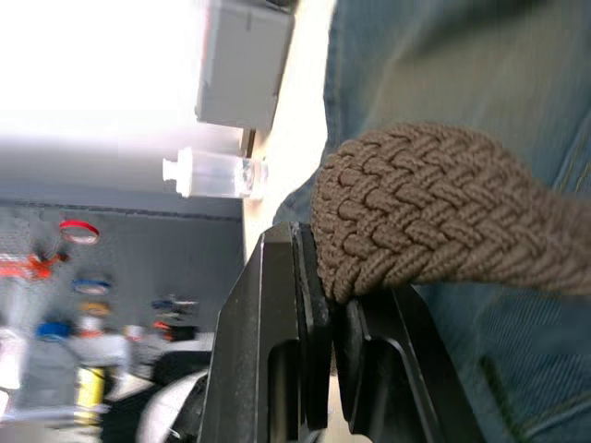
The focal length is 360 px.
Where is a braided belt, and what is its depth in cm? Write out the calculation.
Location: (416, 203)
Edge pixels: (447, 126), (453, 281)
Span in the image = √((453 - 447)² + (281 - 126)²) = 155 px
Actual span ≈ 2.7 cm
Depth = focal length × actual span / span in the image = 360 × 2.7 / 155 = 6.3 cm
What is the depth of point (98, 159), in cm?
88.5
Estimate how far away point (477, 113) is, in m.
0.188
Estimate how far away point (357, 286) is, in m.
0.059
